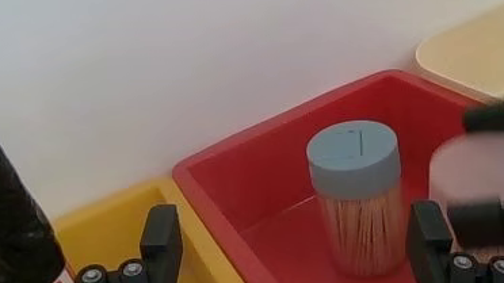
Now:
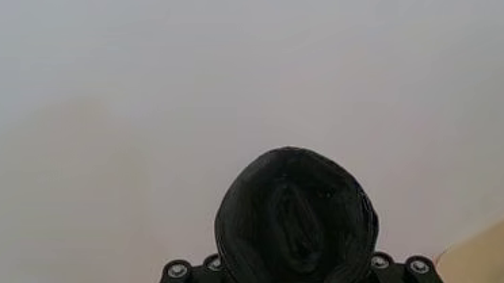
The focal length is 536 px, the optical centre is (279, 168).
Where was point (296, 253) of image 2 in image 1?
moved
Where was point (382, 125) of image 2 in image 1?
out of view
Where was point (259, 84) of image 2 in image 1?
out of view
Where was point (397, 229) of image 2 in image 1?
[353, 0]
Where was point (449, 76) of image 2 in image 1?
out of view
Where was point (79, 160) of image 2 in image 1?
out of view
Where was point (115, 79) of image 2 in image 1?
out of view
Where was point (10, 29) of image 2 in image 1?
out of view
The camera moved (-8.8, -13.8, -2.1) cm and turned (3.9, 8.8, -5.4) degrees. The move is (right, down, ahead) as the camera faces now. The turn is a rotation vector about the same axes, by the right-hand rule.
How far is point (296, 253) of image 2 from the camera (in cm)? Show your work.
In image 1: it moved, so can't triangulate
Depth ≈ 13.5 cm
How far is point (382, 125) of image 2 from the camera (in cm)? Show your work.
In image 1: out of view, so can't triangulate
Depth ≈ 36.6 cm
